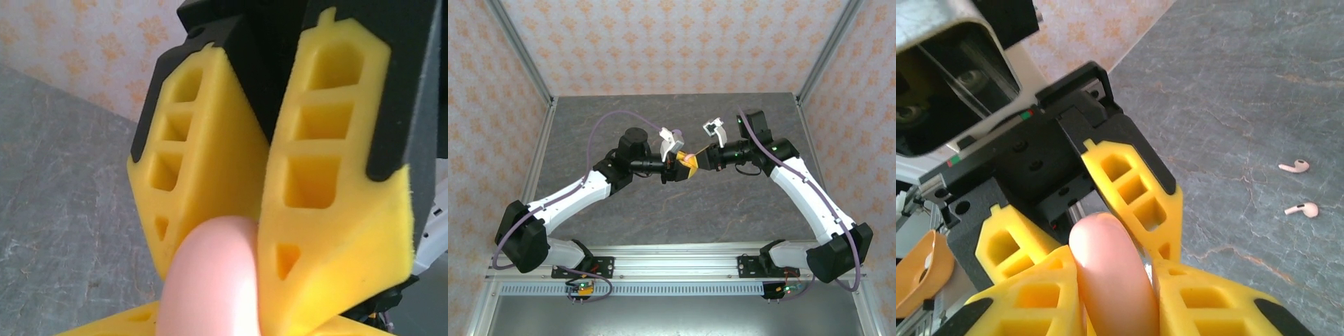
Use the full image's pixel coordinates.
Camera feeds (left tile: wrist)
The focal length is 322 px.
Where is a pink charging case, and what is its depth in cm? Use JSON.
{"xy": [209, 310], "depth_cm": 5.7}
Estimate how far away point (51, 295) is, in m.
0.338
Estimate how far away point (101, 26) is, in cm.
59.5
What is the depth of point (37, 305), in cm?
32.5
